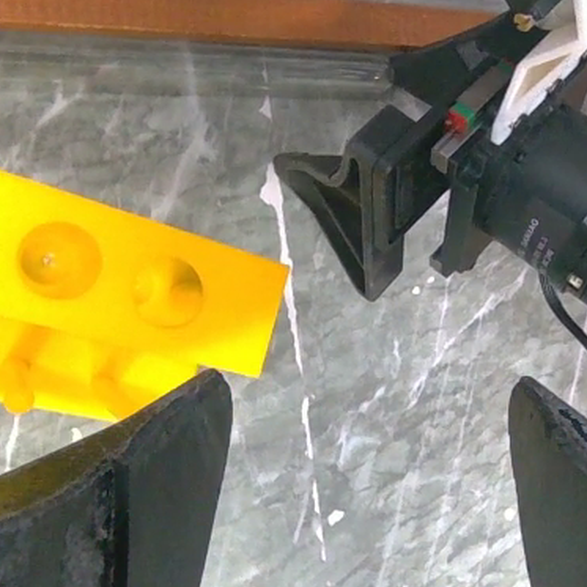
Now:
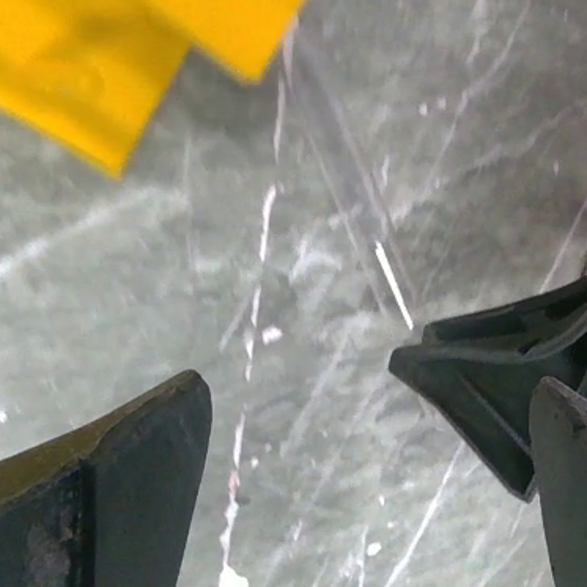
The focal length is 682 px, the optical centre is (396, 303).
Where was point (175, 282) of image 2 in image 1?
[244, 499]
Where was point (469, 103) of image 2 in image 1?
hidden
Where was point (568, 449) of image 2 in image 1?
on the gripper
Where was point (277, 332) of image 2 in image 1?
[340, 514]
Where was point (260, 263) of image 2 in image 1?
[310, 462]
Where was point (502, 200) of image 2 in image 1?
[509, 338]
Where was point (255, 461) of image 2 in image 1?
out of view
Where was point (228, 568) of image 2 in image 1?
out of view
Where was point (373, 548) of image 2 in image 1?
out of view
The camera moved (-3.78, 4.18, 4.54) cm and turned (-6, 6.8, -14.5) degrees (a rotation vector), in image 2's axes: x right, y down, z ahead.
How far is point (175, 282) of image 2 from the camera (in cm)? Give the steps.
Same point in image 1: (244, 499)
Lens distortion: small
Corrected for the turn = (244, 499) rotated by (6, -6.8, 14.5) degrees = (125, 375)
Disparity in y = 375 - 282 = 93 px
Pixels from centre = 375 - 303 = 72 px
Depth = (focal length * move down - pixels from centre * move ahead) / disparity = (682 * 4.18 - 72 * 4.54) / 93 = (2850.76 - 326.88) / 93 = 2523.88 / 93 = 27.1 cm
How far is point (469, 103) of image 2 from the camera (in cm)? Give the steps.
Same point in image 1: hidden, so can't triangulate
Estimated depth ~ 32.1 cm
